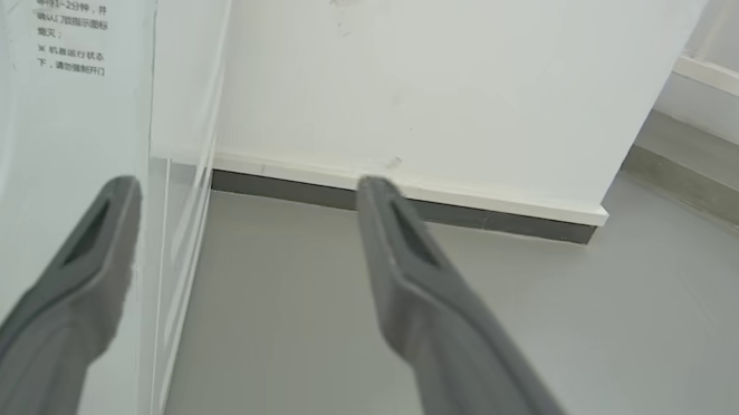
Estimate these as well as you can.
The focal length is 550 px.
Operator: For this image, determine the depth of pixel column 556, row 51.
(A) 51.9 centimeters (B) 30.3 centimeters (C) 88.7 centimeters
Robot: C
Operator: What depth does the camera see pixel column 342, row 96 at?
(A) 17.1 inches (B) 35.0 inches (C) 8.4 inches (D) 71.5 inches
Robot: B
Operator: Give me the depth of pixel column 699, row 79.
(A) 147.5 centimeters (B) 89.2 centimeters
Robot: A
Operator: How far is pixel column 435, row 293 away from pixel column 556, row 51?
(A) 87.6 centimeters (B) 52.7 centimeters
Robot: A
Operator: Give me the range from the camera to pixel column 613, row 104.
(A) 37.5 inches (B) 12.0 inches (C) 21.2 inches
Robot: A
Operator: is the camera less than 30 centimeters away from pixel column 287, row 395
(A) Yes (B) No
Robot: B
